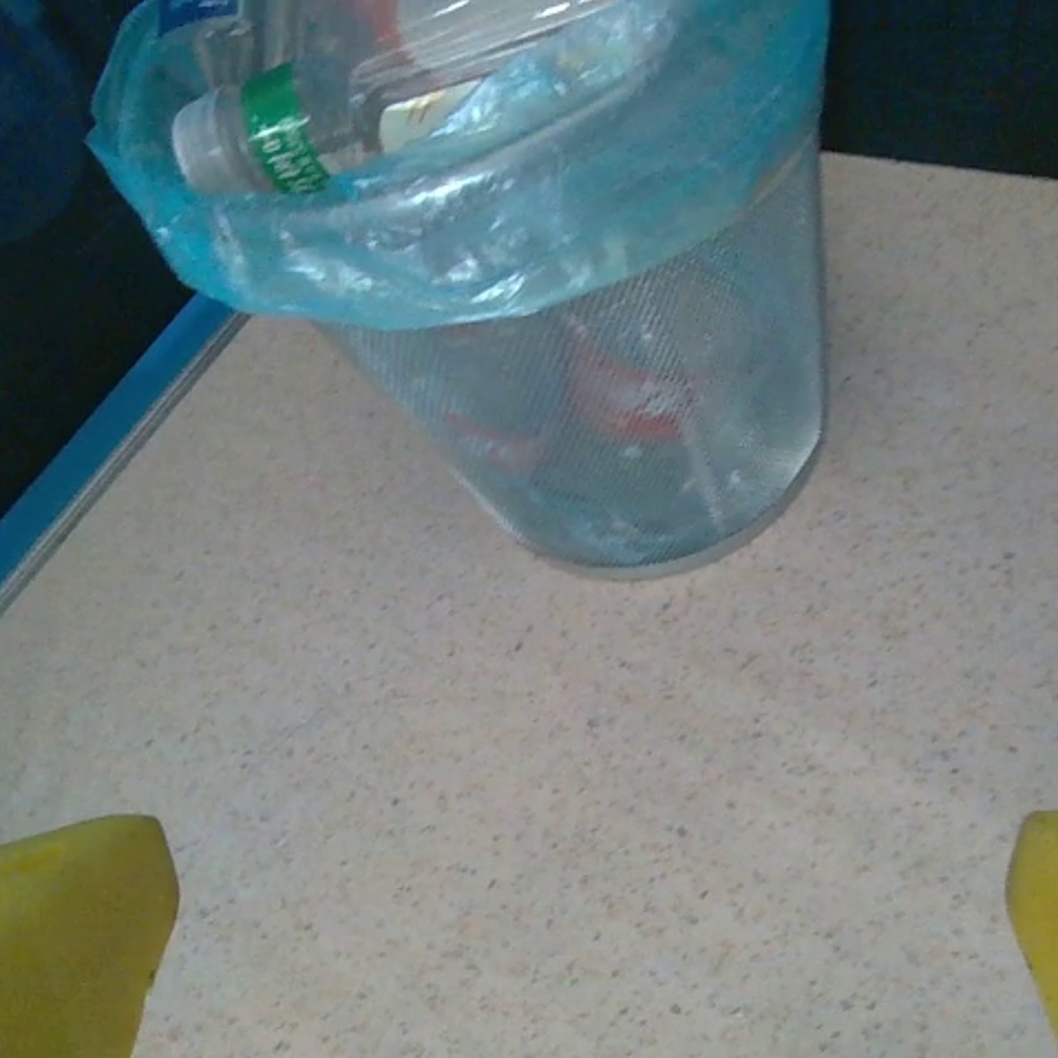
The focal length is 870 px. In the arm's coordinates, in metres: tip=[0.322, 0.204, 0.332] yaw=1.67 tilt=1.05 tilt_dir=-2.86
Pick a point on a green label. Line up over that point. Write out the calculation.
Green label: pixel (274, 118)
Going straight down, the gripper lands at: (822, 1022)
Offset right in the image ≈ -0.106 m
Offset up in the image ≈ 0.230 m
Image right, in the arm's axes = (cos(yaw), sin(yaw)) = (cos(1.67), sin(1.67)) = (-0.099, 0.995)
Image up, in the arm's axes = (-sin(yaw), cos(yaw)) = (-0.995, -0.099)
Move = offset right × image right + offset up × image up = -0.106 × (-0.099, 0.995) + 0.230 × (-0.995, -0.099) = (-0.218, -0.128) m
New position = tip + move = (0.322, 0.204) + (-0.218, -0.128) = (0.104, 0.076) m
Length of the move = √((-0.218)² + (-0.128)²) = 0.253 m
Lined up before the move (within 0.02 m)? 0.253 ≥ 0.02, so no
